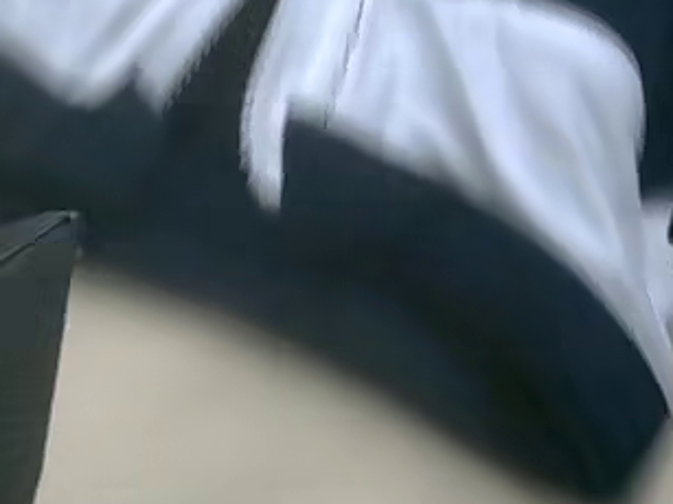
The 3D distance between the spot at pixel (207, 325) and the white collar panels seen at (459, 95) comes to 7.1 centimeters.
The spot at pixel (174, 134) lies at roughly 17.6 centimeters from the camera.
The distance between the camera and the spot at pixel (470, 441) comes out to 17.2 centimeters.
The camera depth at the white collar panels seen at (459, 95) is 18.2 centimeters.
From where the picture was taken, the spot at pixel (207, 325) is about 17.0 centimeters away.
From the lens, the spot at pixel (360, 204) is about 17.4 centimeters away.
